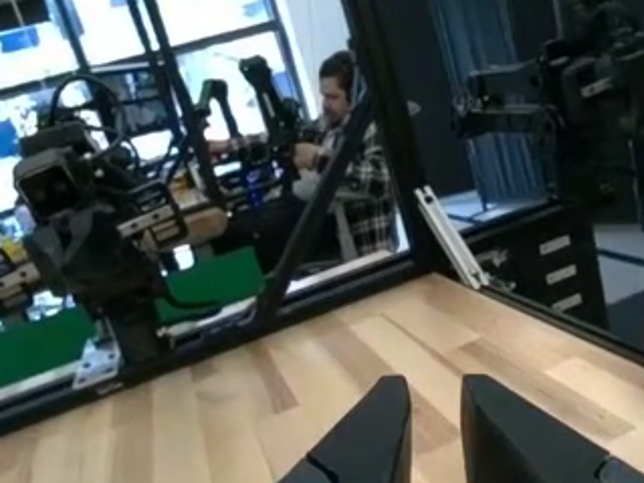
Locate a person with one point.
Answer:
(334,132)

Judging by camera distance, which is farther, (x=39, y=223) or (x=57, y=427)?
(x=57, y=427)

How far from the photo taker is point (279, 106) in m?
2.376

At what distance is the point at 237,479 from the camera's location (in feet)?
1.586

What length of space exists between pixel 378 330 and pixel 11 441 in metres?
0.403

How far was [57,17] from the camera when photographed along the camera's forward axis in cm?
371.4

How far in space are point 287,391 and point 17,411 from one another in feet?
1.088

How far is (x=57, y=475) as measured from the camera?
0.581 meters

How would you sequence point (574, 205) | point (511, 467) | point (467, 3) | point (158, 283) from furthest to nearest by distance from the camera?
point (467, 3) → point (574, 205) → point (158, 283) → point (511, 467)

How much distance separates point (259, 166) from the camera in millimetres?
2465

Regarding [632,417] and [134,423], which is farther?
[134,423]

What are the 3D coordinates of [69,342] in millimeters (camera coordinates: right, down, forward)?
(-700, 285, 1866)

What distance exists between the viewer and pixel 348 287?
0.811m

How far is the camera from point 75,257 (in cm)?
57.9

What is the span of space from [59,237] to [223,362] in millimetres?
237

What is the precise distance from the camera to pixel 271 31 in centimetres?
447.4

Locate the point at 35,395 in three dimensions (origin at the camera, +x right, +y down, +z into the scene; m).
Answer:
(-0.330, 0.179, 0.771)

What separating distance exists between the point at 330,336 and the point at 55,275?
28.4 centimetres
